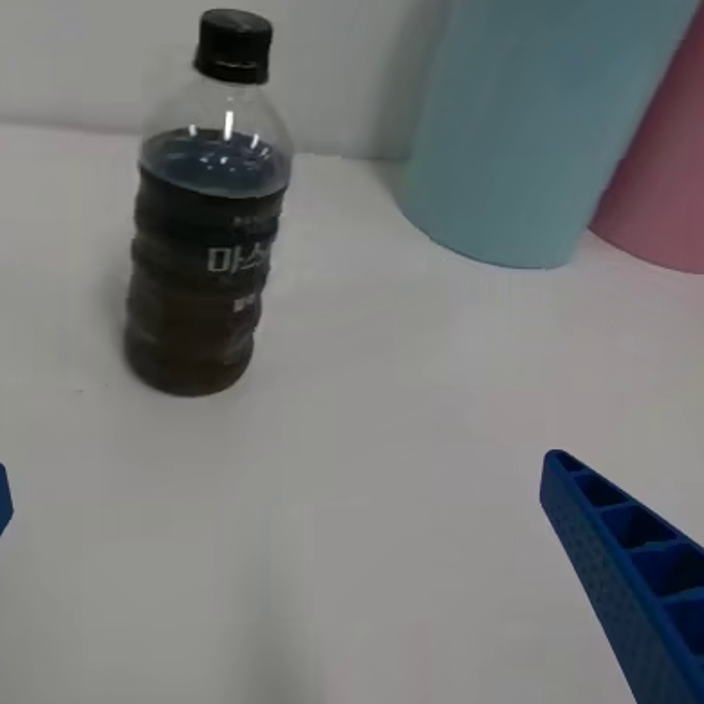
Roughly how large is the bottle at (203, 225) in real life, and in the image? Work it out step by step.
Actual size ≈ 18.2 cm
Endpoints: (173, 393), (243, 12)
Size in the image = √((243 − 173)² + (393 − 12)²) = 387 px
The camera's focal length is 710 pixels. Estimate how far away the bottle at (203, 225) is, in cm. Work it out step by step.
Depth = focal length × actual size ÷ size in the image = 710 × 18.2 ÷ 387 = 33.4 cm
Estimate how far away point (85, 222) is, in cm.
48.8
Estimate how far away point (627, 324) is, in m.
0.500
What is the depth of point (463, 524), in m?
0.313
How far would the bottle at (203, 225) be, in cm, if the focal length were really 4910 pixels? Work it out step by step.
Depth = focal length × actual size ÷ size in the image = 4910 × 18.2 ÷ 387 = 230.9 cm
